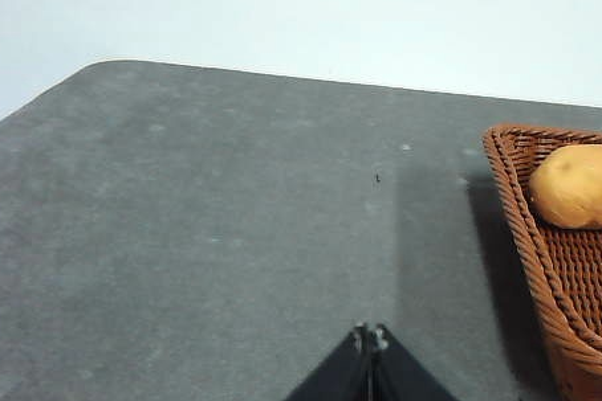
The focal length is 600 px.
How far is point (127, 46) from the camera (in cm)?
71.9
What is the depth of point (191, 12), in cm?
69.9
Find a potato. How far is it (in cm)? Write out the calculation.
Position in the image: (586, 185)
Opposite edges: (592, 144), (592, 228)
Size in pixels = 228 - 144 = 84 px
Real size ~ 6.1 cm
Distance = focal length * real size / size in pixels = 600 * 6.1 / 84 = 43.6 cm
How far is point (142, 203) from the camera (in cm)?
43.4
